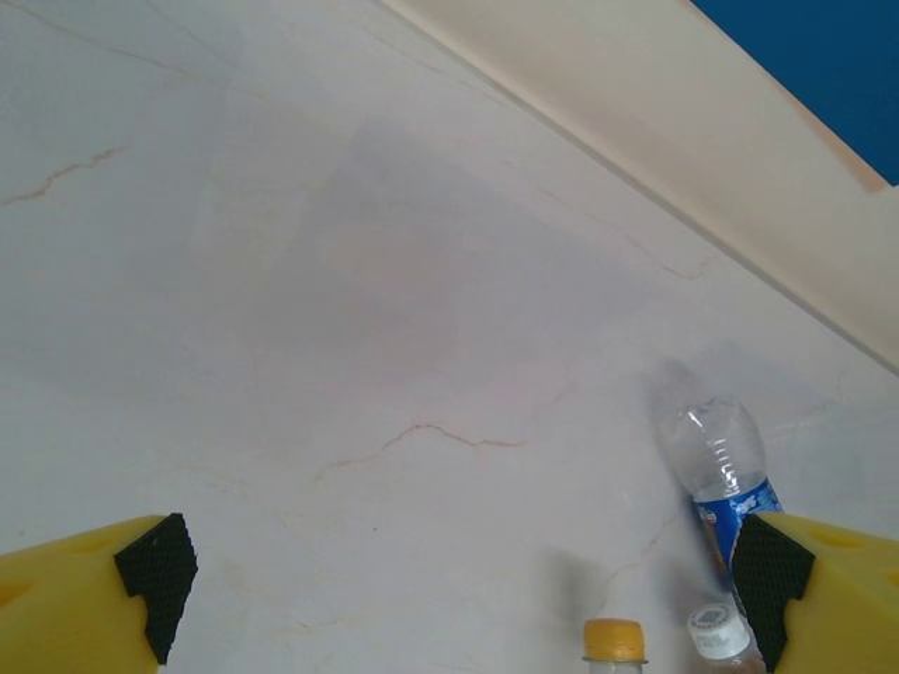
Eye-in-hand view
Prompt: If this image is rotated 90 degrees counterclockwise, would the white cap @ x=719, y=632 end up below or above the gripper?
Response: Above

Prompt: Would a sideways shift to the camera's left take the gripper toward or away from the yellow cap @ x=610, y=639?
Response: Away from

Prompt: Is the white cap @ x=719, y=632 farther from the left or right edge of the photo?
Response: Left

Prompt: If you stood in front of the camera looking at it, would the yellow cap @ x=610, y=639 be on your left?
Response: Yes

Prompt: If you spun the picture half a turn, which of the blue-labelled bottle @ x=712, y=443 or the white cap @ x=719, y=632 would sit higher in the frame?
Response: The white cap

